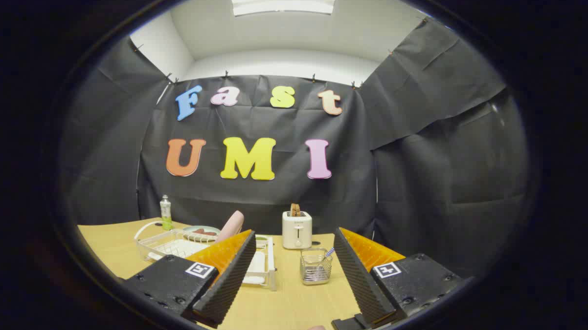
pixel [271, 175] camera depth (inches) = 37.9
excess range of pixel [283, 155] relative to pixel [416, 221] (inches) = 17.4
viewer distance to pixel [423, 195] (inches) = 22.0
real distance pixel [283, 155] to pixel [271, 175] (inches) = 6.8
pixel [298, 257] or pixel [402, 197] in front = pixel [298, 257]
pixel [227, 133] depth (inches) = 38.7
